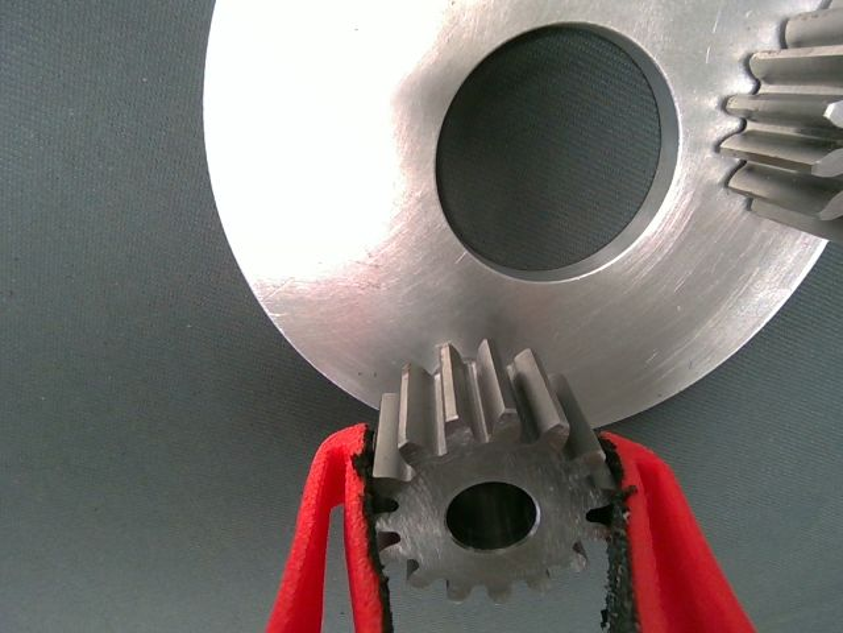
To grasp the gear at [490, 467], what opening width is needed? 0.036 m
